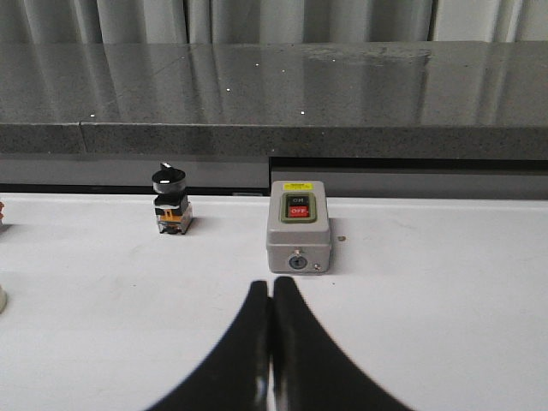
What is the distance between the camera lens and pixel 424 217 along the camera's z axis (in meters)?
0.475

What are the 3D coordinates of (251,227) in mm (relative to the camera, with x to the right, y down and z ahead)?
(-22, 35, 465)

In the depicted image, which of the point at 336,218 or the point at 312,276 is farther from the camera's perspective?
the point at 336,218

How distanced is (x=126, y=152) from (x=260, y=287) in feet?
1.438

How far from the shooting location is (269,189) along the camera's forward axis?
53.5 centimetres

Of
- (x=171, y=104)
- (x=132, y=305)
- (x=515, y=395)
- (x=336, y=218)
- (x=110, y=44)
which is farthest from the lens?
(x=110, y=44)

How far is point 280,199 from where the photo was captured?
16.46 inches

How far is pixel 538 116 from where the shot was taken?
479mm

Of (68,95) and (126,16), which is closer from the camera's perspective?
(68,95)

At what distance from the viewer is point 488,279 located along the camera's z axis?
37.9cm

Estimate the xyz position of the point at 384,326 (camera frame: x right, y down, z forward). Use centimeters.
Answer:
(8.9, 10.3, 33.4)

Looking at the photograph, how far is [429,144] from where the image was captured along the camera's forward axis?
469mm

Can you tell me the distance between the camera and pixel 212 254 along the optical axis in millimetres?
422

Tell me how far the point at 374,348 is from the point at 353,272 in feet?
0.286

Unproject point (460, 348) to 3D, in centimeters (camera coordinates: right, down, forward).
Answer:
(13.9, 11.2, 31.3)

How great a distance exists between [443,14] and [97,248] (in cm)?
91.1

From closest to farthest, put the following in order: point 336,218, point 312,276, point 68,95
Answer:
point 312,276 → point 336,218 → point 68,95

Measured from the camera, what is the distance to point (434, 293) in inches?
14.38

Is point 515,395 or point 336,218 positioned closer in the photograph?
point 515,395

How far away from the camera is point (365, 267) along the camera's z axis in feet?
1.307

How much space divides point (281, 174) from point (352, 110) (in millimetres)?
118

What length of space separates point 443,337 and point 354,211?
192mm

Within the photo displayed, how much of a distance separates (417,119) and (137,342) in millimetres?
370
